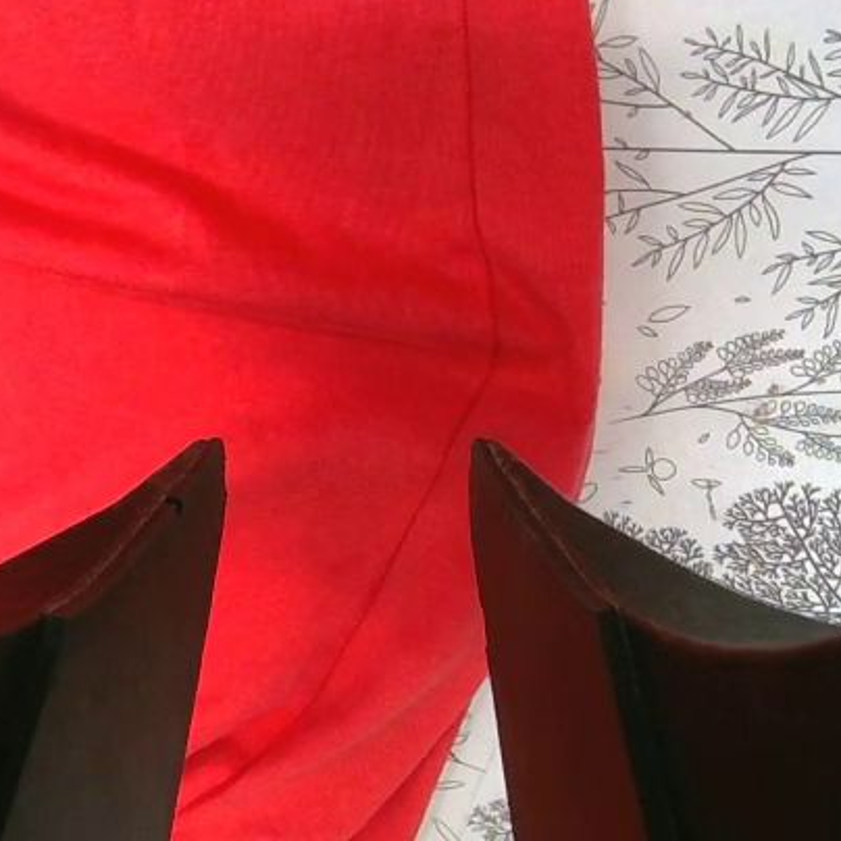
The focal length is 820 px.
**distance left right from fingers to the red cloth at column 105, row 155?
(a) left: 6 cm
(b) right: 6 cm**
(a)

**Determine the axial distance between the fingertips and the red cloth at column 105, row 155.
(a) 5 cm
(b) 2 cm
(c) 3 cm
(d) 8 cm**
(d)

